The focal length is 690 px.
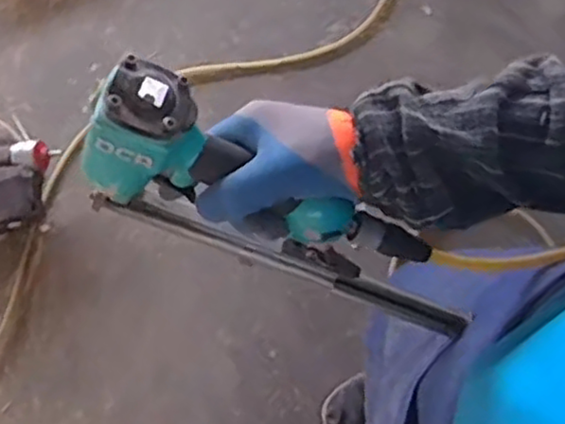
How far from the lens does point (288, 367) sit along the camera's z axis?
1.57m

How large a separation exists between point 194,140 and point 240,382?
1200 mm

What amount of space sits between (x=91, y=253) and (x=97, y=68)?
45.4 cm

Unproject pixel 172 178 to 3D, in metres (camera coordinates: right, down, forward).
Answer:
(-0.079, -0.024, 0.496)

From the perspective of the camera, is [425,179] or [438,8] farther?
[438,8]

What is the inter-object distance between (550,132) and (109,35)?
1.46 m

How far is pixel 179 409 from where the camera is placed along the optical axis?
5.080 ft

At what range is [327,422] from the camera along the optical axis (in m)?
1.47

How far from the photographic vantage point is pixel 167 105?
1.410 feet

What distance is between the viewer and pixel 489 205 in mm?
484

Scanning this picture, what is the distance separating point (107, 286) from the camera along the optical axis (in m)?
1.59

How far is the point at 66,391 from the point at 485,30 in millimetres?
1288

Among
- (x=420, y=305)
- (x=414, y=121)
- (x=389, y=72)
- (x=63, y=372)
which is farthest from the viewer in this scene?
(x=389, y=72)

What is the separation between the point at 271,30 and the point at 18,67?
62.8 cm

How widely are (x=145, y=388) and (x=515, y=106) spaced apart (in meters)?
1.27

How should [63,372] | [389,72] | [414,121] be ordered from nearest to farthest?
[414,121]
[63,372]
[389,72]

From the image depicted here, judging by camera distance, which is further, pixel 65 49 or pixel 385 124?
pixel 65 49

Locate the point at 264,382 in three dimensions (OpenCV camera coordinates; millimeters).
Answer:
(-42, 386, 1573)

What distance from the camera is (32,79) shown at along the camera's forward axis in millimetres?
1653

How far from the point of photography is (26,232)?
158.7cm

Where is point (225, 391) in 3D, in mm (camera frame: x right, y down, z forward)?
(-129, 406, 1570)

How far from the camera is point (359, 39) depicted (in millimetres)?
1698

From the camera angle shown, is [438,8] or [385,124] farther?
[438,8]
